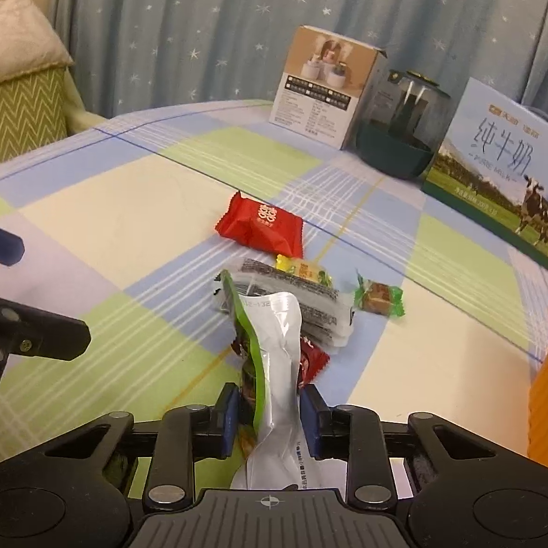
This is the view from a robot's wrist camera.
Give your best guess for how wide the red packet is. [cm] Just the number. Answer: 3.7
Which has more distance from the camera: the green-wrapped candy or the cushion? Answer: cushion
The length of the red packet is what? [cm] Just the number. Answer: 6.4
